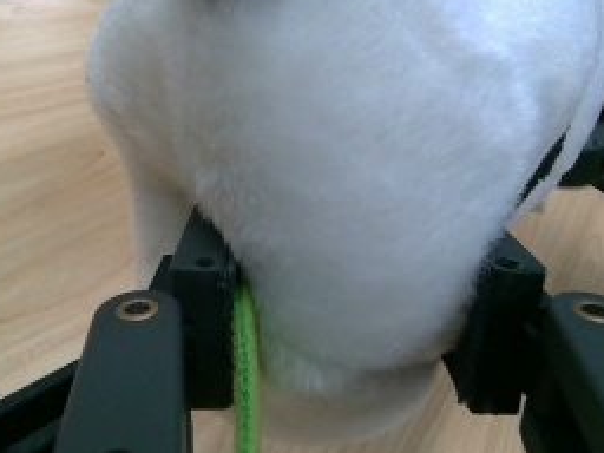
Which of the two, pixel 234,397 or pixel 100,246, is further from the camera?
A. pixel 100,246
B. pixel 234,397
A
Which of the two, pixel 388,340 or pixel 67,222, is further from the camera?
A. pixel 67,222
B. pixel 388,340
A
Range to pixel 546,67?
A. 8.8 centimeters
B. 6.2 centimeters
A
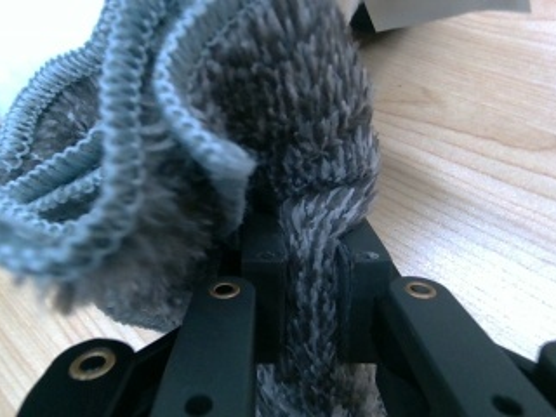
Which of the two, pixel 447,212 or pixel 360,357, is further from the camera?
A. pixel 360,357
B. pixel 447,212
B
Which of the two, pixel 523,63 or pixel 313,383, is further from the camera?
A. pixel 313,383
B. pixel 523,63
B
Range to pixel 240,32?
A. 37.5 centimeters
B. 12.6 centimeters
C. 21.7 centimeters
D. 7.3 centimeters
D
